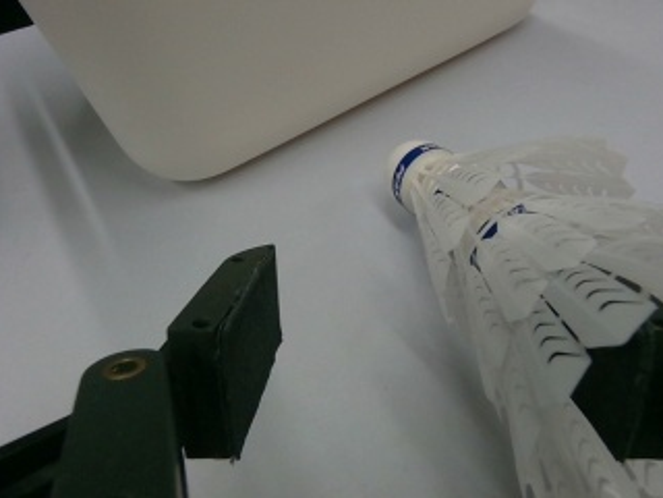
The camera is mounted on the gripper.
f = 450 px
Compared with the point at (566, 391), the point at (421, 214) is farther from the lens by 5.4 centimetres.
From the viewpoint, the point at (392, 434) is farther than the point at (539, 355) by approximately 4.7 centimetres.
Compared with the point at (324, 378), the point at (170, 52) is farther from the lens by 2.2 centimetres.
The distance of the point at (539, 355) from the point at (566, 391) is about 0.7 centimetres.
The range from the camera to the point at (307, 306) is 15.4 centimetres.
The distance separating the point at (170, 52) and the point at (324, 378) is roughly 12.0 centimetres.
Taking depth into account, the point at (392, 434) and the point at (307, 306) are 5.1 centimetres apart.
